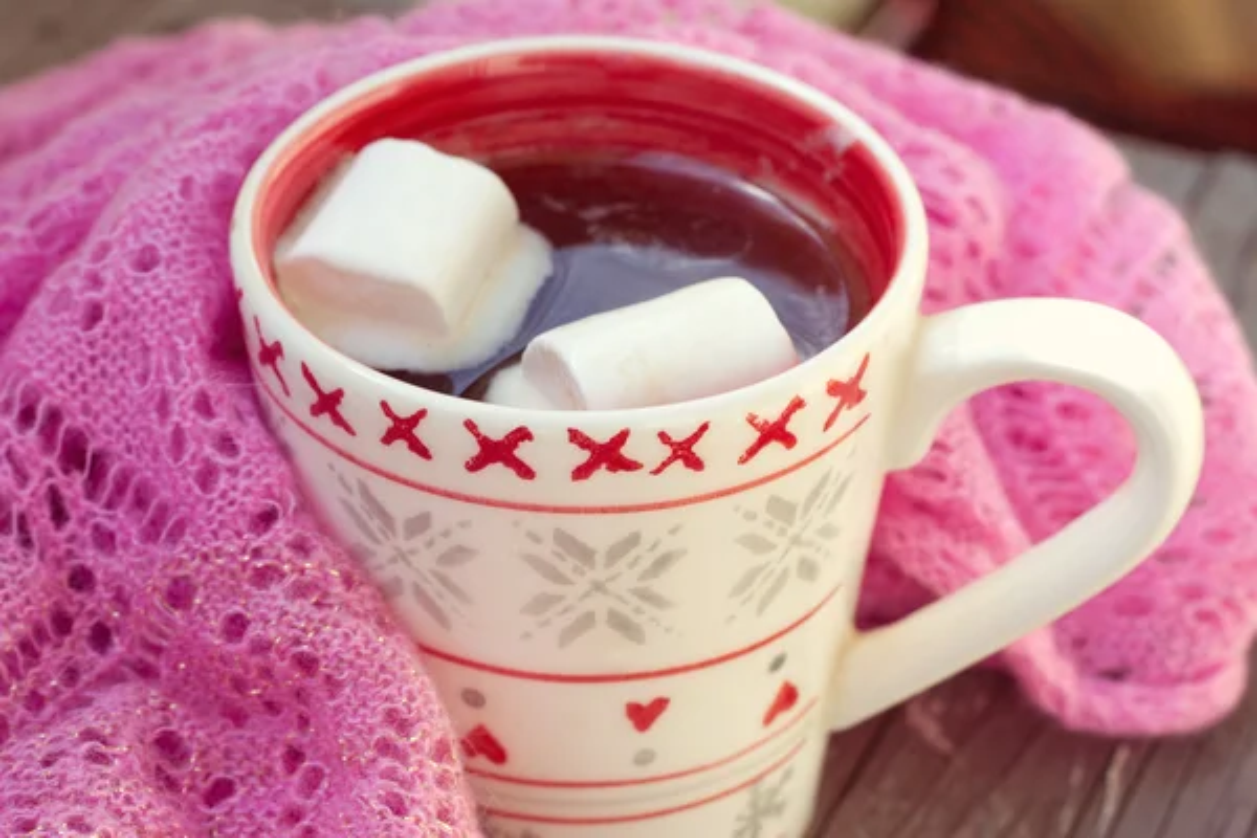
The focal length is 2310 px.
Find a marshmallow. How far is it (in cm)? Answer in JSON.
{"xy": [663, 350], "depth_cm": 28.3}
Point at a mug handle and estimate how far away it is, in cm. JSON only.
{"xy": [1077, 543], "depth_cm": 30.9}
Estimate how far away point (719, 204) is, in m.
0.335
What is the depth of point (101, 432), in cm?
30.9
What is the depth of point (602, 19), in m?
0.382
